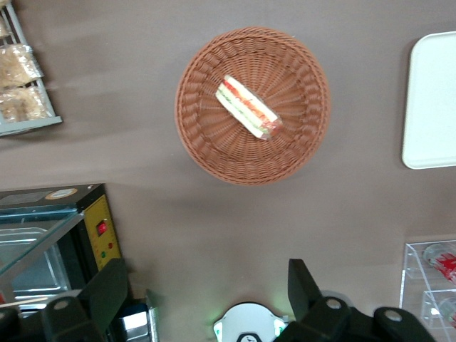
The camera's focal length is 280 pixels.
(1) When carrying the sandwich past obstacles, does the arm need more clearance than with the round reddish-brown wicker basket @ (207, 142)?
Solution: no
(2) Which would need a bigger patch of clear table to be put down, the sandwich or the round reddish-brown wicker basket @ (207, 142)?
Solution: the round reddish-brown wicker basket
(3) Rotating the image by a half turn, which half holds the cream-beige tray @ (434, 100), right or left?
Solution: left
